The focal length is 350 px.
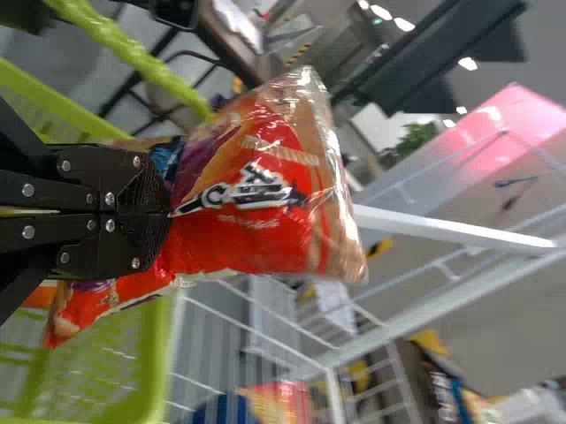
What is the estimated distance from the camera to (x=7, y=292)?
0.096m

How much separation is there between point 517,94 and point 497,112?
5.57 inches

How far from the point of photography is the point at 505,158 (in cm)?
170.1

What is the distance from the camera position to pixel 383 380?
100.9cm

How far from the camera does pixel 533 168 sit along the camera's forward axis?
155.2 centimetres

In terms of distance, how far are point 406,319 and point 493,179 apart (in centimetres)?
155.5

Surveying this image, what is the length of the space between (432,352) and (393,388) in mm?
511

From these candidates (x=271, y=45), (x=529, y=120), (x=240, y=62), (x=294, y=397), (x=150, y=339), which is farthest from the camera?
(x=529, y=120)

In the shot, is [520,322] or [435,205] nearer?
[520,322]

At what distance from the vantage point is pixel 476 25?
149.8 centimetres

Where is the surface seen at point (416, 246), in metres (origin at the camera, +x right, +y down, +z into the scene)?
(0.683, 0.196, 1.841)

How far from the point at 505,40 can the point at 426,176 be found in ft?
2.355

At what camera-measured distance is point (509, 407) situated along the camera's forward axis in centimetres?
194.1

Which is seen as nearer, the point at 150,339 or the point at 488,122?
the point at 150,339

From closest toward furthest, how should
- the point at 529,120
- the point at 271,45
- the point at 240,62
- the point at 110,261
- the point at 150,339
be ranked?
the point at 110,261 → the point at 150,339 → the point at 240,62 → the point at 271,45 → the point at 529,120

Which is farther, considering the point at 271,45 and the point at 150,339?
the point at 271,45

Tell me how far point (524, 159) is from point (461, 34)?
2.127 feet

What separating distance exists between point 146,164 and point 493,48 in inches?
72.89

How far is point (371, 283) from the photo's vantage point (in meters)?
1.898

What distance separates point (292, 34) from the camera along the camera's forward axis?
1.430 m

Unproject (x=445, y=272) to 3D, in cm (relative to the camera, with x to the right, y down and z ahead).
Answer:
(66.3, 26.3, 145.3)

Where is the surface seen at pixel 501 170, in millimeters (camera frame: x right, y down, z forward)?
(1049, -196, 1688)

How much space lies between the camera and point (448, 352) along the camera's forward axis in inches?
59.29
